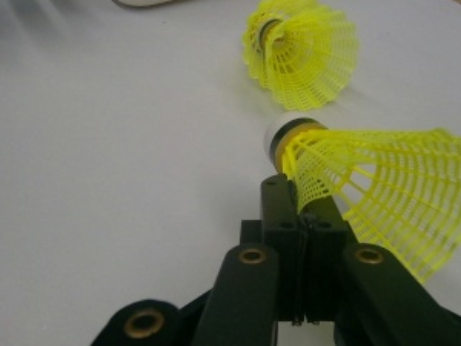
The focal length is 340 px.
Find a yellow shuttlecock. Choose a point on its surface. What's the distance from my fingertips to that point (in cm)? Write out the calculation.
Where the fingertips would meet: pixel (288, 199), depth ~ 11.2 cm
Yellow shuttlecock: pixel (300, 40), depth ~ 24.0 cm
Forward = object depth - fingertip depth = 24.0 - 11.2 = 12.8 cm
Right of the fingertips ~ 1.9 cm
Down from the fingertips ~ -10.7 cm
Distance = sqrt(forward**2 + right**2 + down**2) = sqrt(12.8**2 + 1.9**2 + (-10.7)**2) = 16.8 cm
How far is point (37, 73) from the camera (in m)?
0.25
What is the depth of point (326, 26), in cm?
22.1
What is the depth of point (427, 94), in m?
0.25
